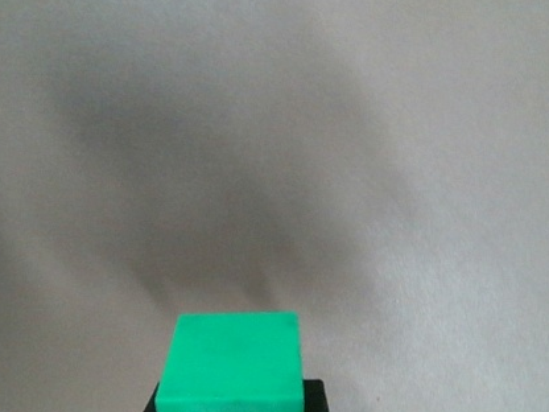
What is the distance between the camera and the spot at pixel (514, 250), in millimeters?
I'd say 202 millimeters.
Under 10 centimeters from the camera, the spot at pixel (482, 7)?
no
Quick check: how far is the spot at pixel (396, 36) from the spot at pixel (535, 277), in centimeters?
That's roughly 11.1 centimeters.
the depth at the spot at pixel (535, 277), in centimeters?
That's 20.2 centimeters.
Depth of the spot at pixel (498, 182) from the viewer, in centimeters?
Approximately 20.2 centimeters.
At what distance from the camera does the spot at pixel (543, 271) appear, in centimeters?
Its depth is about 20.2 centimeters.
